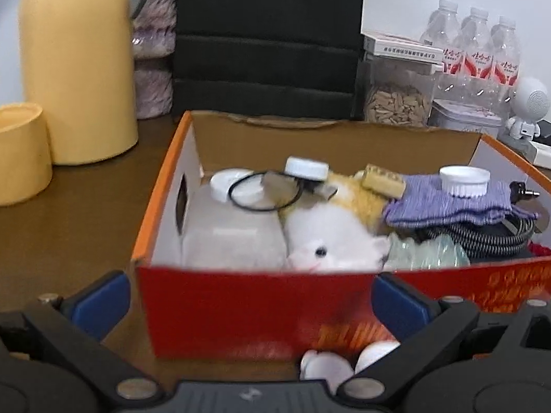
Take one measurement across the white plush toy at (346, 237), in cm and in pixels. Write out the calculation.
Physical span: about 6.2 cm
Edge pixels: (286, 237), (383, 237)
Apparent span = 383 - 286 = 97 px
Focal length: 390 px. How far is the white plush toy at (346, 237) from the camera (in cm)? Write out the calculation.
Distance = focal length * physical span / apparent span = 390 * 6.2 / 97 = 24.9 cm
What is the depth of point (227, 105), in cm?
53.6
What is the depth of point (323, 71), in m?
0.50
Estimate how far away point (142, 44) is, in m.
0.51
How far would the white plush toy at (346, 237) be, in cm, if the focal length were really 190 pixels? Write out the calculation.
Distance = focal length * physical span / apparent span = 190 * 6.2 / 97 = 12.1 cm
